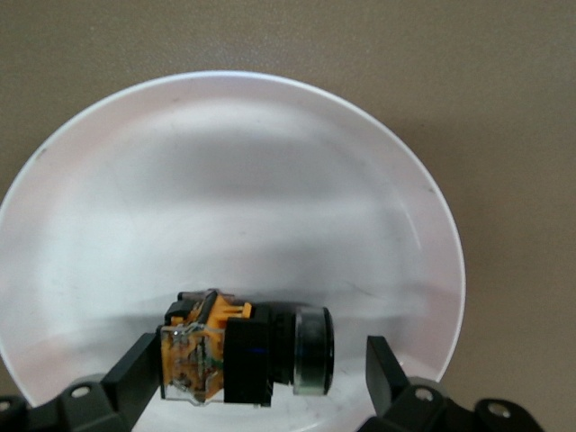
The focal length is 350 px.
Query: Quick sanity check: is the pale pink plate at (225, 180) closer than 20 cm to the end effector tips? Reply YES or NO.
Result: YES
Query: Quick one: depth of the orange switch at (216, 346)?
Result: The depth is 12.9 cm.
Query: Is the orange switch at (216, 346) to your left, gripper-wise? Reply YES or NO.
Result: YES
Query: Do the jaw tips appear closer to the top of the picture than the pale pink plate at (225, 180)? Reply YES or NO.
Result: NO.
